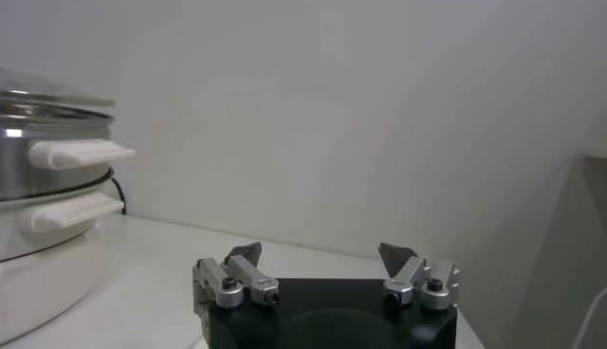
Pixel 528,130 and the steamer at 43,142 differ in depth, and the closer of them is the steamer at 43,142.
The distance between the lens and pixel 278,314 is 13 centimetres.
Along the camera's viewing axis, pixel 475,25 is 53 centimetres out.
